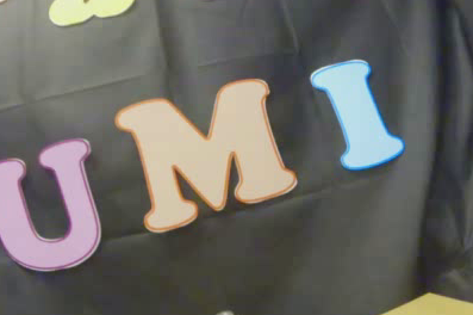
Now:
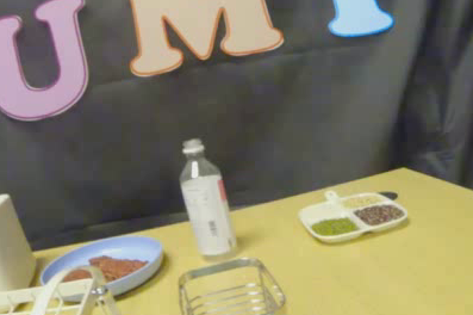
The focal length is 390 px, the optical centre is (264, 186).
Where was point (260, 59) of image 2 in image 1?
[275, 203]
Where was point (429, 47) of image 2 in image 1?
[441, 165]
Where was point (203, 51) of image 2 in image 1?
[217, 202]
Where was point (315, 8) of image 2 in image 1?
[325, 142]
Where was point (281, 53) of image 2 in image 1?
[296, 194]
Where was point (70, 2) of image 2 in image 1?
[75, 149]
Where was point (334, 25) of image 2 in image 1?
[346, 158]
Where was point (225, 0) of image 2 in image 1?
[235, 143]
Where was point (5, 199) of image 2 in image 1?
out of view
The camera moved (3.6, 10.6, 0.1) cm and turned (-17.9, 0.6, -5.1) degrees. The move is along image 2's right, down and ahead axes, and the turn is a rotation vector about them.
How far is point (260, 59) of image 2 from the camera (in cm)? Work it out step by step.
Match in image 1: (275, 203)
Lens distortion: too large to triangulate
Depth ≈ 88.0 cm
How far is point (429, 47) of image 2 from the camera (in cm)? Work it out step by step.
Match in image 1: (441, 165)
Lens distortion: too large to triangulate
Depth ≈ 91.4 cm
